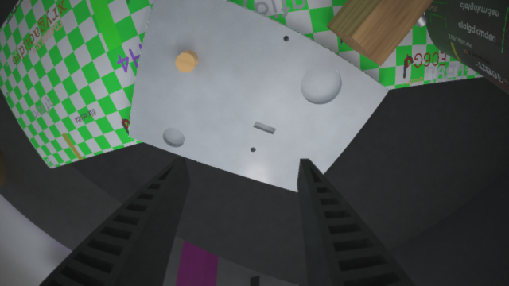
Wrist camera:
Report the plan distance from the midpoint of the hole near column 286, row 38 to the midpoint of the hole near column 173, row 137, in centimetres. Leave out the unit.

12

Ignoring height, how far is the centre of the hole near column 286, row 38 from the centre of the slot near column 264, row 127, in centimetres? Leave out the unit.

7

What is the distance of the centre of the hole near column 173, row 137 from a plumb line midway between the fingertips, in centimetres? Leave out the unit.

7

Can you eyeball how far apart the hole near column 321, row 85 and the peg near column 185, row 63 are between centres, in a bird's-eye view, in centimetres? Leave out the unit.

10

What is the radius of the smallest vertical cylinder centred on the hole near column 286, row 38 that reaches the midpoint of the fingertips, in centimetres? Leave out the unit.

5

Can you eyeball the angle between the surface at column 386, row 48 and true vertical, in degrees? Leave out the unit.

90

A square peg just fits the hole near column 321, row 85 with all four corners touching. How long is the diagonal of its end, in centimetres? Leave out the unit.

3

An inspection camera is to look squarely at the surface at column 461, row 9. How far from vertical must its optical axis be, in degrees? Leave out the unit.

88

